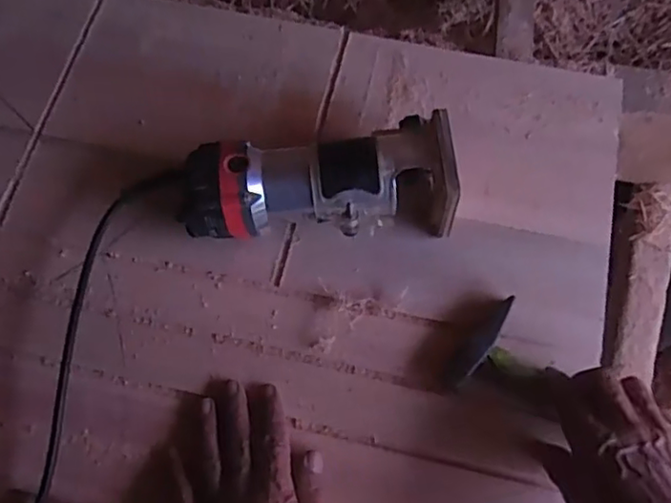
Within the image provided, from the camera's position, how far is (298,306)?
21.85 inches

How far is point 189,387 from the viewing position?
0.532 meters

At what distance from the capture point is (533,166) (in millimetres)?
601

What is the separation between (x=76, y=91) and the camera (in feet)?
2.112

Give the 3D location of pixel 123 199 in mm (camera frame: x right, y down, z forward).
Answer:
(-181, -44, 555)

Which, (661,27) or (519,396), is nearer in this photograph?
(519,396)

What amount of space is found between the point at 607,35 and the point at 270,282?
1.817ft

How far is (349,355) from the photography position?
1.760ft

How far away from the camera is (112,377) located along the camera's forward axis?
0.534 meters

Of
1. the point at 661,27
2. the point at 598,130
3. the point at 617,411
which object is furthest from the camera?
the point at 661,27

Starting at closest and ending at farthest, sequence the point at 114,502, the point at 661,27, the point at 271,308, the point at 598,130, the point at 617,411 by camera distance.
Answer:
the point at 617,411, the point at 114,502, the point at 271,308, the point at 598,130, the point at 661,27

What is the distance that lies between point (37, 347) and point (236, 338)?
0.168 meters

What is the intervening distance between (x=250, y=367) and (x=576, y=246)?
297mm

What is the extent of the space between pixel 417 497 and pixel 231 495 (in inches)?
5.60

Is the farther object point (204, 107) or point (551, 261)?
point (204, 107)

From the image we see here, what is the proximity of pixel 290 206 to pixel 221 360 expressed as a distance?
150 millimetres

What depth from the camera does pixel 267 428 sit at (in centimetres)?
49.7

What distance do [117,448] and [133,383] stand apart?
0.052 m

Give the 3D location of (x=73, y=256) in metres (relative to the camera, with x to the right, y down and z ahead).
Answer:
(-0.232, 0.004, 0.579)

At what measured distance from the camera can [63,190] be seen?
0.604 meters

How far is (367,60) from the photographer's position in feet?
2.134

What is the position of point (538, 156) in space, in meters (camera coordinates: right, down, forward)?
(0.189, -0.089, 0.605)

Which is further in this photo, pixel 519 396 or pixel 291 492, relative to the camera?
pixel 519 396
